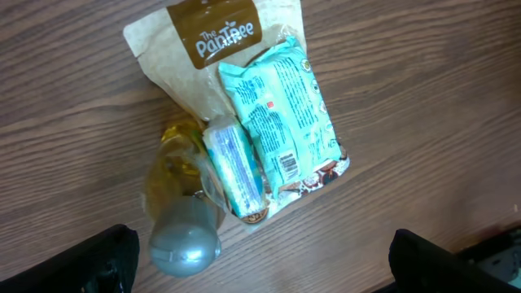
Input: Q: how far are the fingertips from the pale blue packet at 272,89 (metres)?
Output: 0.154
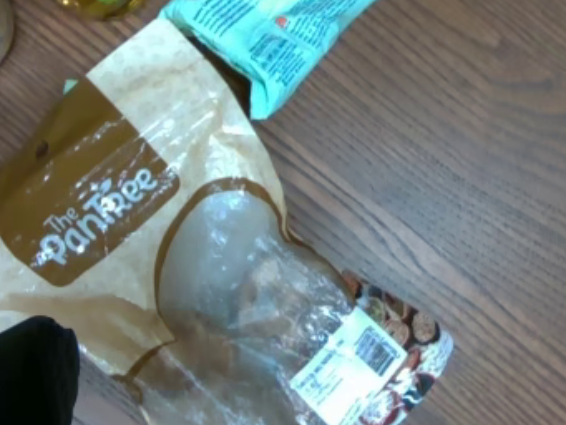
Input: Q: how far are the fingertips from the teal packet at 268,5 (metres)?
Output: 0.208
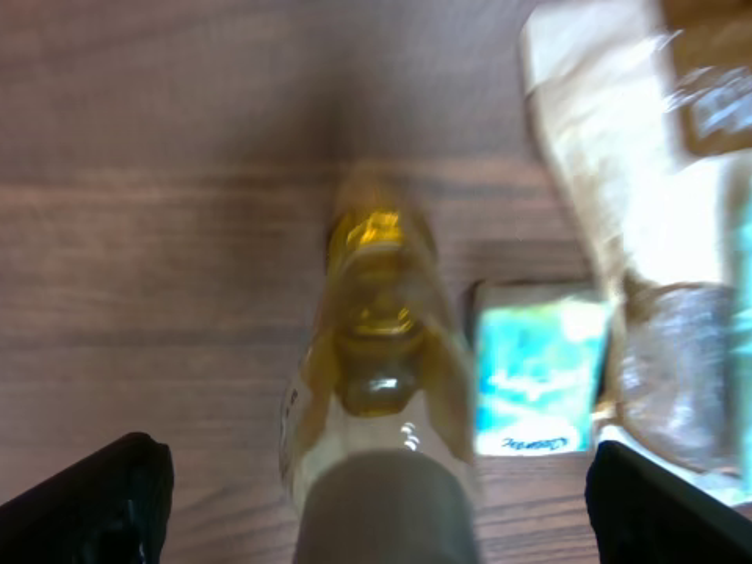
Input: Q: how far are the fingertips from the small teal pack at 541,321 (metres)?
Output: 0.123
